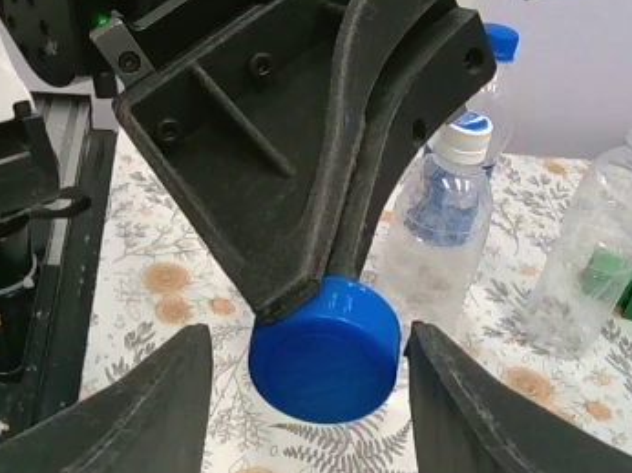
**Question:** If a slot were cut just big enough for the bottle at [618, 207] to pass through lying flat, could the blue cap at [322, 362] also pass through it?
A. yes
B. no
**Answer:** A

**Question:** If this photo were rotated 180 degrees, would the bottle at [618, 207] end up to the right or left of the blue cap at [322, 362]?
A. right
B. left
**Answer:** B

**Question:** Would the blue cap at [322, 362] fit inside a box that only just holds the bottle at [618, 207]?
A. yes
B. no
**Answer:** A

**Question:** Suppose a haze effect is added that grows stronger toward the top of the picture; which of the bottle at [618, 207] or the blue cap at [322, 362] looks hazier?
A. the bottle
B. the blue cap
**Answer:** A

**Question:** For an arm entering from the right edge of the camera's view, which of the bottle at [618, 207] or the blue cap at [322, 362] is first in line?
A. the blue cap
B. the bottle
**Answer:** B

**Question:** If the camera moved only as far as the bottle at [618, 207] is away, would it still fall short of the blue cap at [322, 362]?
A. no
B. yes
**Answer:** A

